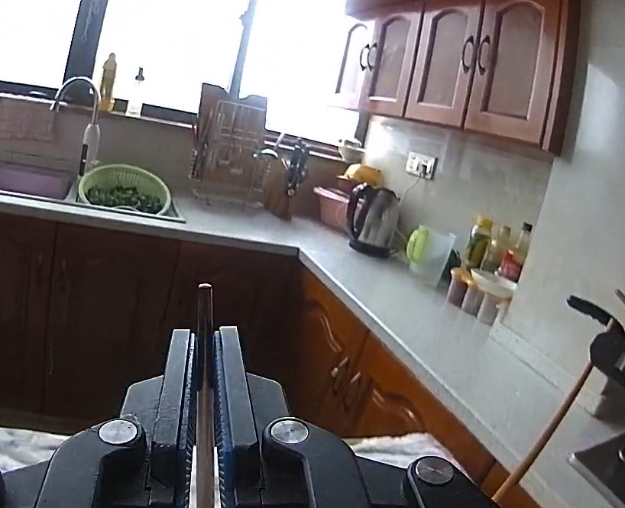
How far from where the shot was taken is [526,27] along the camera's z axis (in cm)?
102.6

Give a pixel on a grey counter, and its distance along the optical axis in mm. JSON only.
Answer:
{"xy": [381, 269], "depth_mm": 1460}

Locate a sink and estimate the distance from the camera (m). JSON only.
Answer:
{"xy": [8, 179], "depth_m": 1.374}

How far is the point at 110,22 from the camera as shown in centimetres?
165.3

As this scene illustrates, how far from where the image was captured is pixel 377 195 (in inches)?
62.30

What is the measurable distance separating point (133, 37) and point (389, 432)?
1734 mm

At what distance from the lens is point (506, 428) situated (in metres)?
0.71

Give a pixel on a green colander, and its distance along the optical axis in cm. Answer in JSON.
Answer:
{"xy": [121, 190], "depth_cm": 147.3}

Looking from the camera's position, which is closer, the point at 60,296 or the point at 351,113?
the point at 60,296

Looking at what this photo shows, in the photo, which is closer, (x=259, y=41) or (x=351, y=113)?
(x=259, y=41)

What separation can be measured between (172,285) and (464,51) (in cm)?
108.8

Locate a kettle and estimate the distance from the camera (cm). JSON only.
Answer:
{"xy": [374, 208], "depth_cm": 158.8}

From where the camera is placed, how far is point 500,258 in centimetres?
135.3

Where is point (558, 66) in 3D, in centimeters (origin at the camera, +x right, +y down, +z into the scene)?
(59.9, -40.8, 93.4)

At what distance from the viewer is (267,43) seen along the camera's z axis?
6.399 ft

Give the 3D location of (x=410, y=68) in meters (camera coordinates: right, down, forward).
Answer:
(0.348, -0.596, 1.459)

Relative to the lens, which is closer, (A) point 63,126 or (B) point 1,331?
(B) point 1,331

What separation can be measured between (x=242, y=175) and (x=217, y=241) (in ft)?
1.45

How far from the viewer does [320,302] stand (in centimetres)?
129.2

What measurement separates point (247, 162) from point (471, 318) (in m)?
0.96

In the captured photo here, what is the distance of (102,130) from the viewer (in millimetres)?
1580
